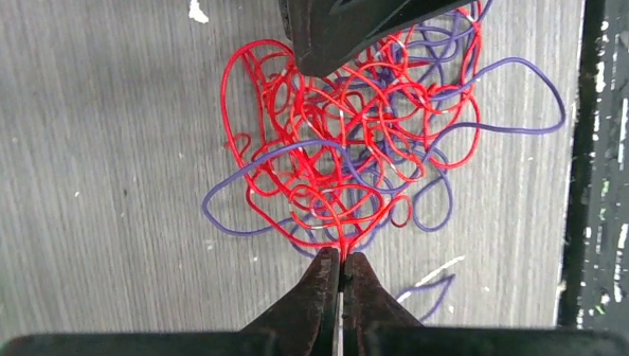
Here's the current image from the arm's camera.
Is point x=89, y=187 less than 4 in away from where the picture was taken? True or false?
False
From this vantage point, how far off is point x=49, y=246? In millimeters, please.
216 mm
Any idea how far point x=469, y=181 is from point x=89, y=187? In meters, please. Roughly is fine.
0.19 m
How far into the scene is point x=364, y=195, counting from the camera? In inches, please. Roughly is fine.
9 in
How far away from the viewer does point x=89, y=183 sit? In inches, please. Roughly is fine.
8 in
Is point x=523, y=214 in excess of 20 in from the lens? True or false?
False
